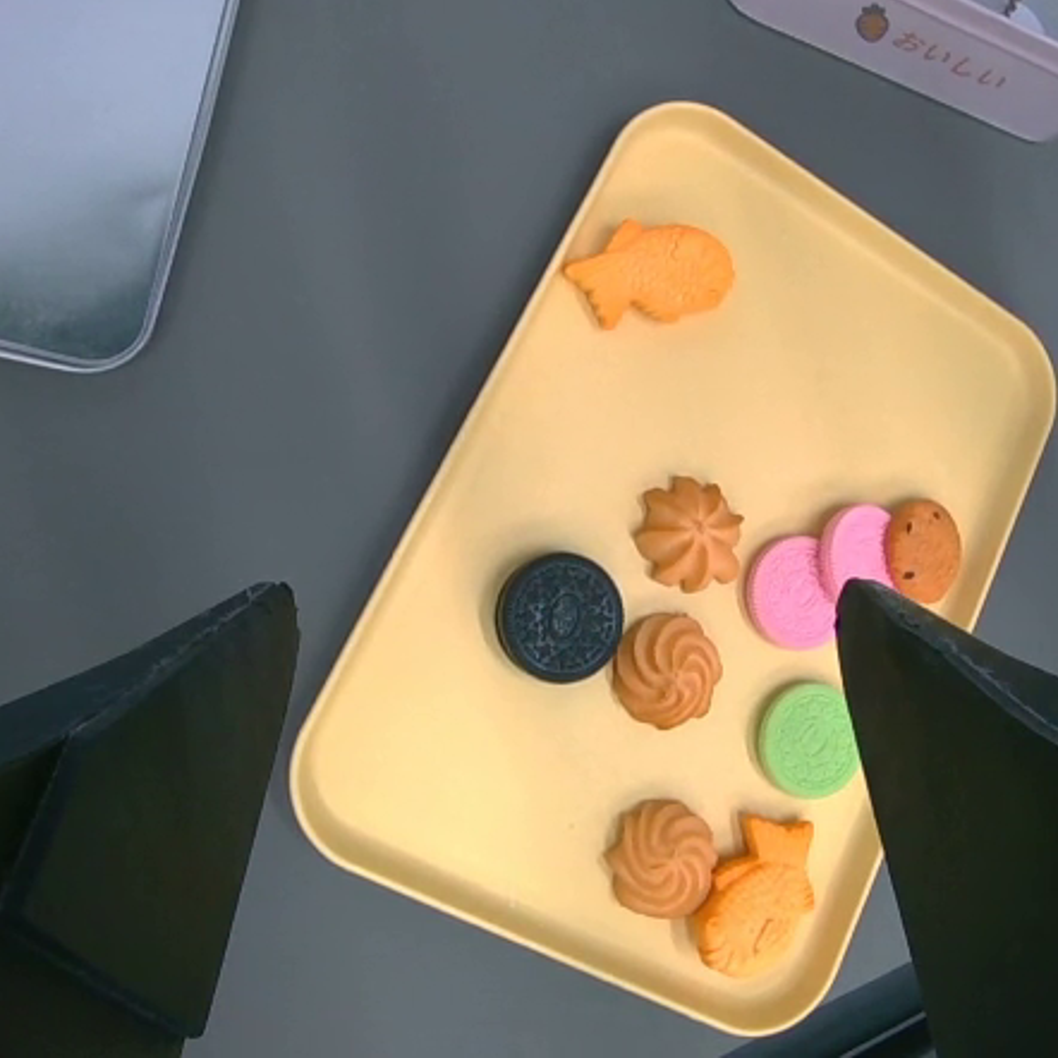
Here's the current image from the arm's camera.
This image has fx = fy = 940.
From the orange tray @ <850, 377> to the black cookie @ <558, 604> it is 0.157 m.
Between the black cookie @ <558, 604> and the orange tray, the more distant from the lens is the orange tray.
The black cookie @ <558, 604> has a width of 0.045 m.
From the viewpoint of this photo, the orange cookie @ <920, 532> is 0.370 m away.
